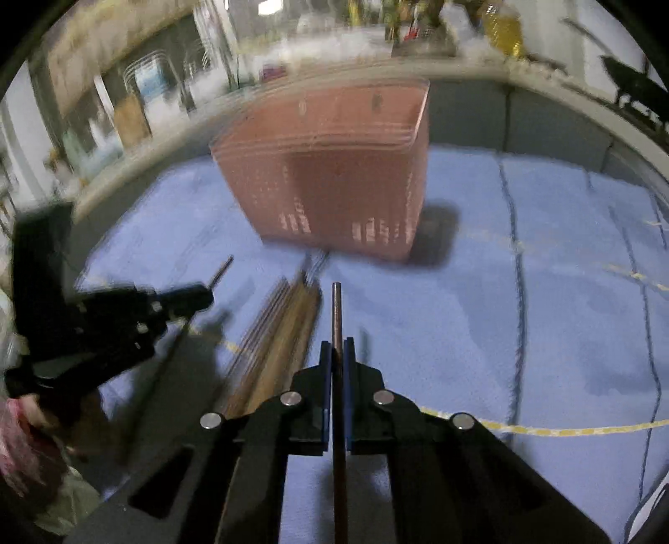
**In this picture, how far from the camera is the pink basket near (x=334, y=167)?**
Somewhere near 15.0 cm.

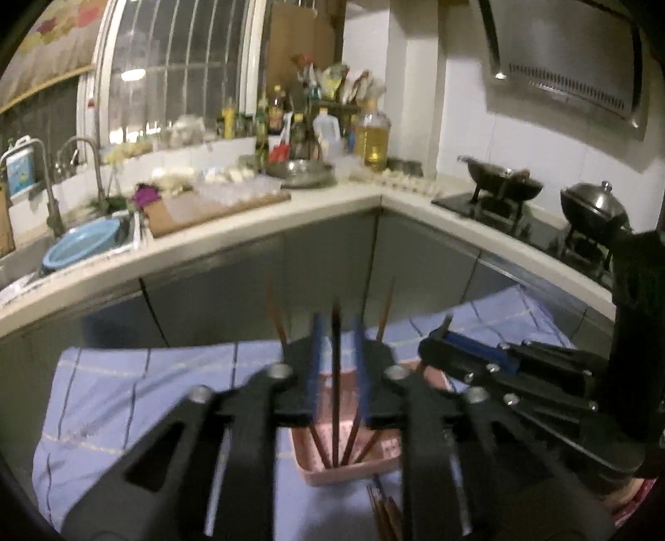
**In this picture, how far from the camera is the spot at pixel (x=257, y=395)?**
Somewhere near 6.8 cm.

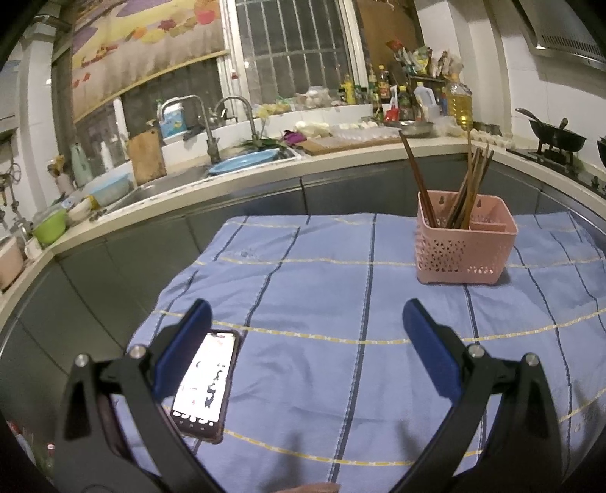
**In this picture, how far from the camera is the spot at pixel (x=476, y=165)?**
Somewhere near 29.7 cm.

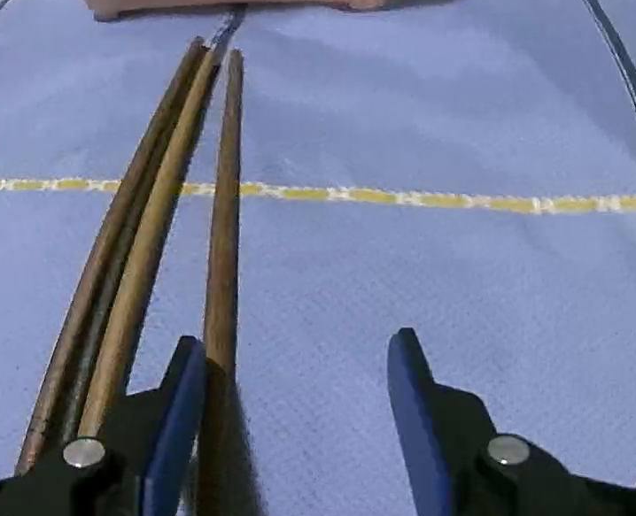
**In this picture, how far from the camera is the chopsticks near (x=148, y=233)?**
Somewhere near 15.5 cm.

